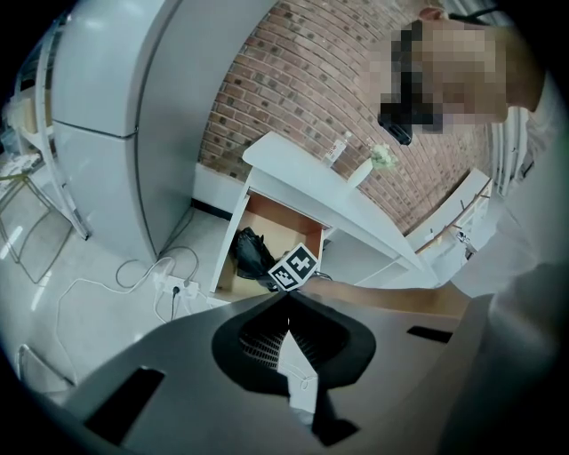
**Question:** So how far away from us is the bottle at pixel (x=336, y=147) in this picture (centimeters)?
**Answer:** 60.3 centimeters.

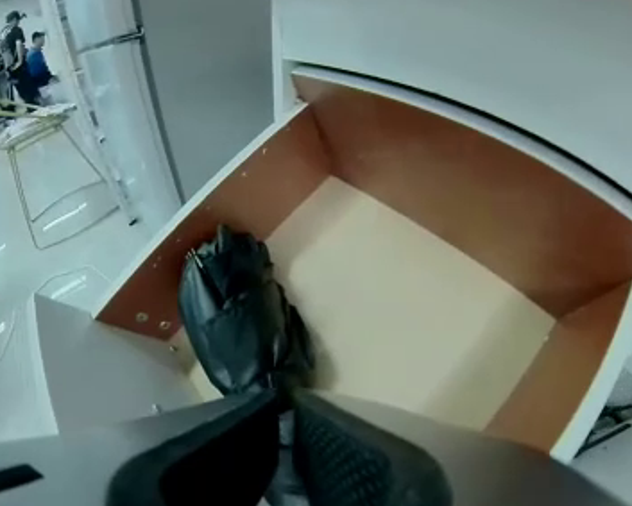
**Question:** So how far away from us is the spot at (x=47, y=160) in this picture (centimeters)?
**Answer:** 125.6 centimeters.

